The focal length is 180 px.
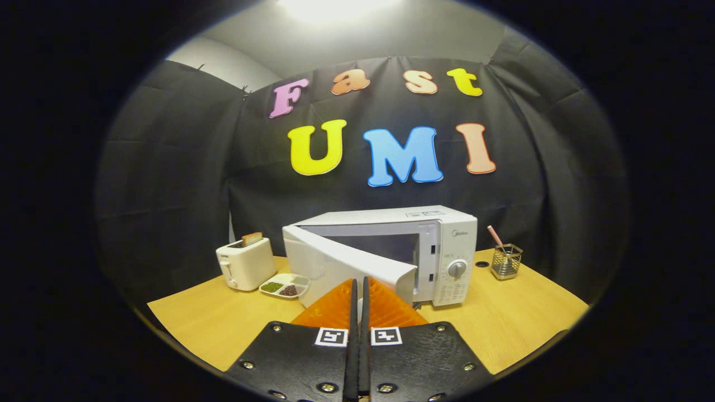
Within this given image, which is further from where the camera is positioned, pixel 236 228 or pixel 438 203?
pixel 236 228

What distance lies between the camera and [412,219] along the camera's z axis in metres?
0.343

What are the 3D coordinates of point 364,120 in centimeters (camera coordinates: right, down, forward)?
(0.8, -46.9, 76.3)

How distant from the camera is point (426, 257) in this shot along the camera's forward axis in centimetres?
33.7

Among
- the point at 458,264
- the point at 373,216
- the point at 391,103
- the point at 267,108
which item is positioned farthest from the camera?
the point at 267,108

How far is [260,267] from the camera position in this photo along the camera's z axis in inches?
20.56

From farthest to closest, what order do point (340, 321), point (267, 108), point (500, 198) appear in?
point (267, 108) > point (500, 198) > point (340, 321)

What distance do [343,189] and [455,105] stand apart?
73.6 cm

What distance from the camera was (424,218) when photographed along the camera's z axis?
1.086 ft

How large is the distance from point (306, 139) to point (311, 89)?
405 mm

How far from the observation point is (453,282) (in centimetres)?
31.1

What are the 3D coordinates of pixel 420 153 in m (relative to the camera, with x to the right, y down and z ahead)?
(0.246, -0.266, 0.726)

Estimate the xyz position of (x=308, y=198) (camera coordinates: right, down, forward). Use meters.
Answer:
(-0.253, -0.051, 0.827)

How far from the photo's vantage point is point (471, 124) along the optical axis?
26.28 inches

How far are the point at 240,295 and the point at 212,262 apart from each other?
0.552 metres

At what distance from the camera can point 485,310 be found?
0.275m

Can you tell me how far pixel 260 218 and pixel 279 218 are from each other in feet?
0.443

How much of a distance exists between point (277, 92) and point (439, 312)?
4.682ft

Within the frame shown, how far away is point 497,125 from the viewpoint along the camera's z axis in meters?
0.621

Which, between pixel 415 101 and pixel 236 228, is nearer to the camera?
pixel 415 101

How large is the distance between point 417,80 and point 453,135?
415mm

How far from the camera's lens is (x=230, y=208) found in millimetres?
906

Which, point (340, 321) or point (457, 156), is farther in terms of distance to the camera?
point (457, 156)
